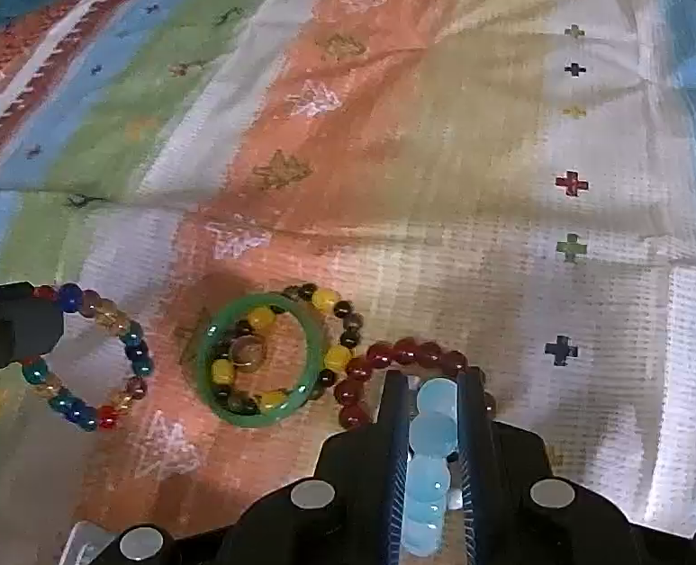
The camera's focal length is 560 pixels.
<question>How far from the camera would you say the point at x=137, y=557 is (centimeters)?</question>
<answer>6.8 centimeters</answer>
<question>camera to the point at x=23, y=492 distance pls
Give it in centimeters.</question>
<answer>26.5 centimeters</answer>
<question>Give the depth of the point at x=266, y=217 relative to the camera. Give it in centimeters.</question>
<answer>34.1 centimeters</answer>
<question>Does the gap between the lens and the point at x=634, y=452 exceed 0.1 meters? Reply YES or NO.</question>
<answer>YES</answer>
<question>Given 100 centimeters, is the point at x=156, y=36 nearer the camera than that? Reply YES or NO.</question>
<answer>YES</answer>
